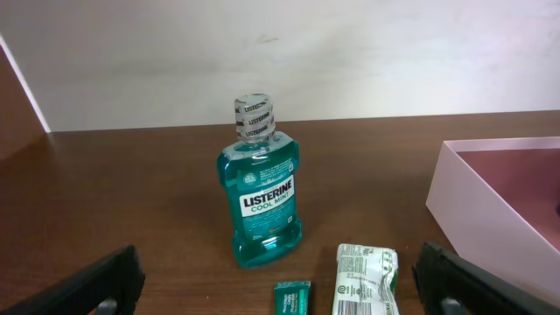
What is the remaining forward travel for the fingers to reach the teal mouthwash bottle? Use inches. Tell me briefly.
5.6 in in the pointing direction.
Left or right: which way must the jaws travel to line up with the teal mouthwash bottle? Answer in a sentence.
Pretty sure it's left.
